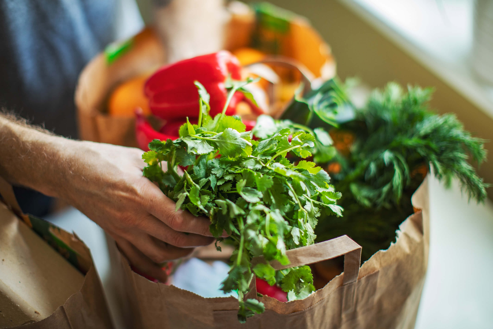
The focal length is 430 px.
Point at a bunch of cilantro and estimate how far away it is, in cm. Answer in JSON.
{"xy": [247, 194], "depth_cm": 34.5}
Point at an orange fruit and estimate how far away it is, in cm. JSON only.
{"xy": [129, 98], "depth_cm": 65.3}
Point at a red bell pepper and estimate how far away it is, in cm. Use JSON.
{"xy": [182, 87], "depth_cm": 51.3}
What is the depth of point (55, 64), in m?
0.661
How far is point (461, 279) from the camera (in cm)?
58.8
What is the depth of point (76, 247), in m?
0.442
